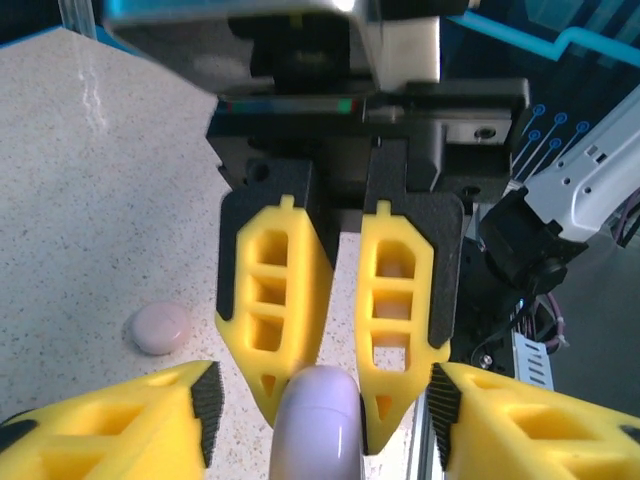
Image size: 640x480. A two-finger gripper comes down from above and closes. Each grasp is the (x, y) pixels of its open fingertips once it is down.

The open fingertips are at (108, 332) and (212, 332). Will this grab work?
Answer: Yes

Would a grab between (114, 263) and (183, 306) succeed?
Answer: No

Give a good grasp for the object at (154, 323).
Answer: [[118, 339], [203, 325]]

